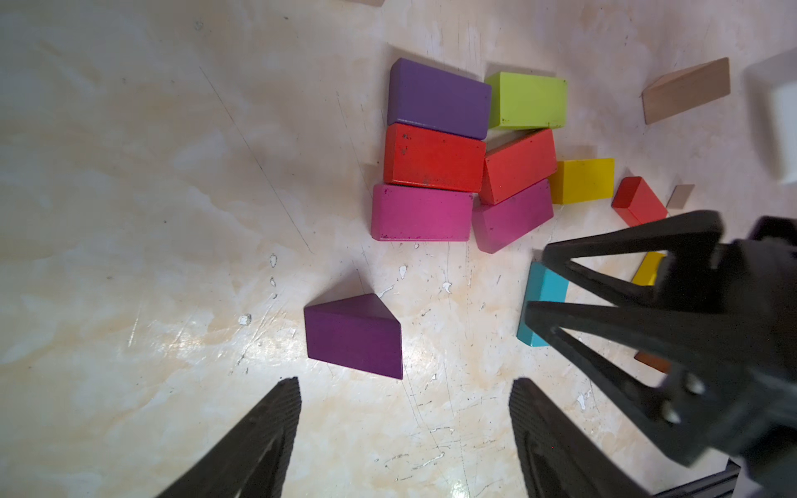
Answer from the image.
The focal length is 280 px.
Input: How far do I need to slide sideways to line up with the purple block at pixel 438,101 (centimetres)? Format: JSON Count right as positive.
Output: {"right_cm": 2.1}
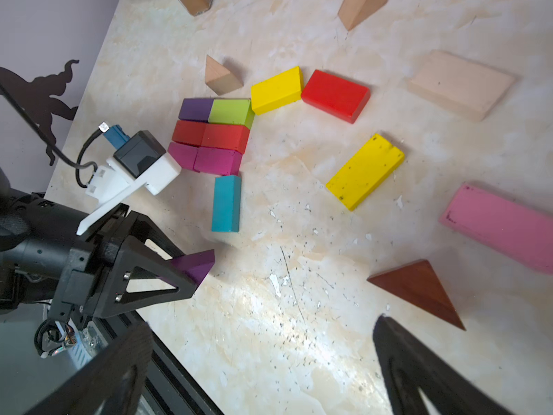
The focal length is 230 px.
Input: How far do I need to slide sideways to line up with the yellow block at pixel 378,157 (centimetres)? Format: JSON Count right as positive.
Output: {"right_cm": 10.2}
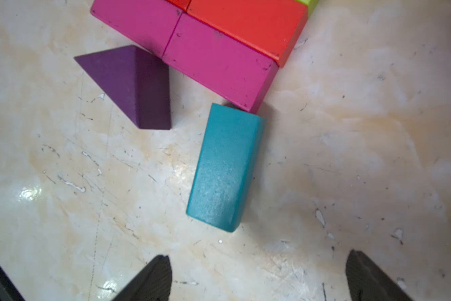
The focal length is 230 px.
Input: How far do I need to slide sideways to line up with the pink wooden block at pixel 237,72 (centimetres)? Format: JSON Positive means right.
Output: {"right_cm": -1.2}
